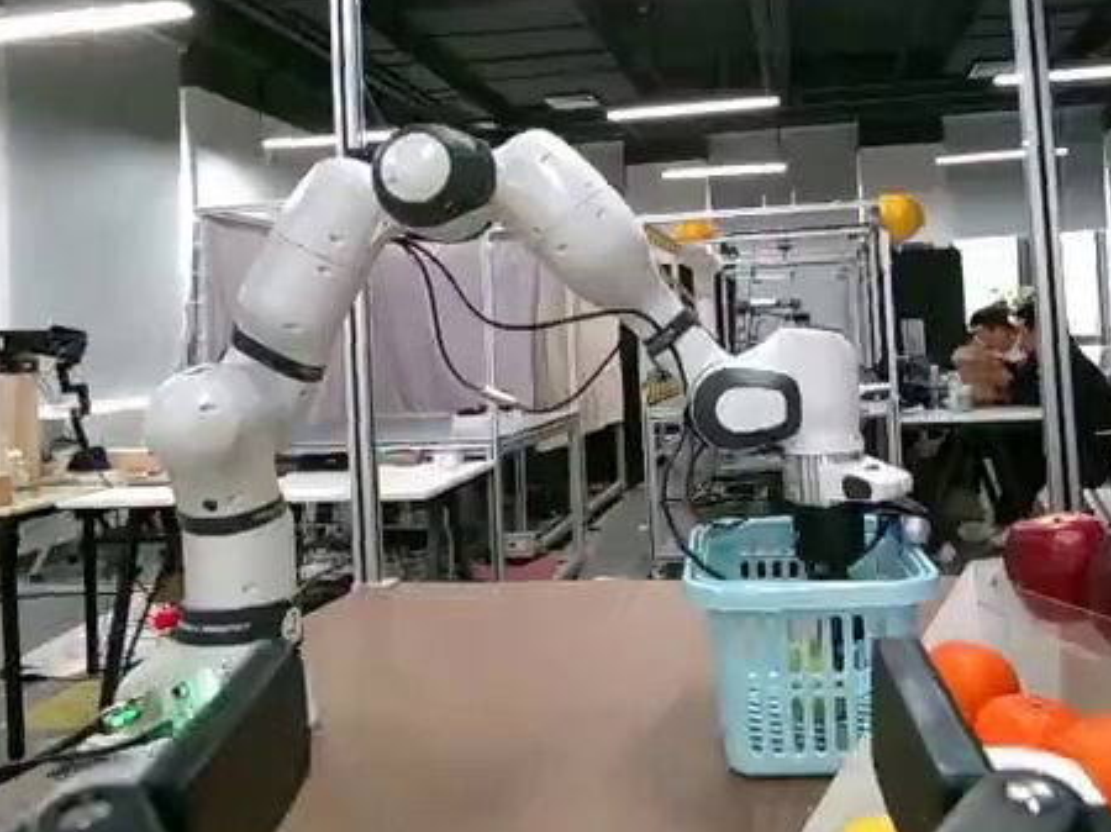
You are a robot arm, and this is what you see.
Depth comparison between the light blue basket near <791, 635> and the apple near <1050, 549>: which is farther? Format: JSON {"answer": "light blue basket"}
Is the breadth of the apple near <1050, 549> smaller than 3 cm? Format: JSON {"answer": false}
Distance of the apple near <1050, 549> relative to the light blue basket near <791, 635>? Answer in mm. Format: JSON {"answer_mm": 262}
